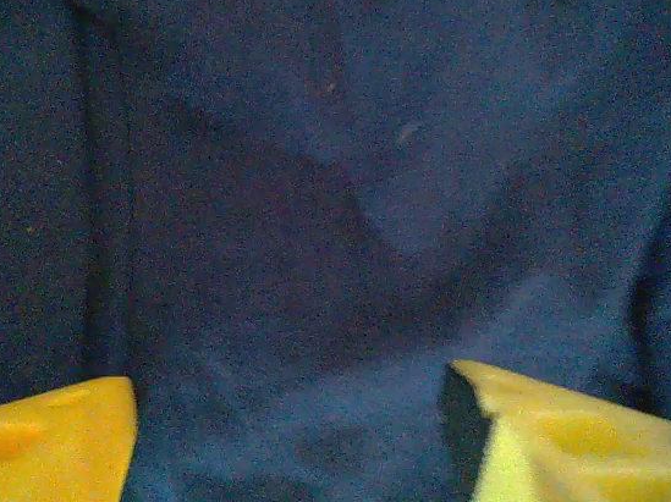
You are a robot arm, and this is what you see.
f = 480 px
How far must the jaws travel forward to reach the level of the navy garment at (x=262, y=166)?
Roughly 6.2 centimeters.
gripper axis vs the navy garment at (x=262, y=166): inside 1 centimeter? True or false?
False
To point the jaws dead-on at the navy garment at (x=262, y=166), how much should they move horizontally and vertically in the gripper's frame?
Left: 0.7 centimeters / up: 2.3 centimeters.
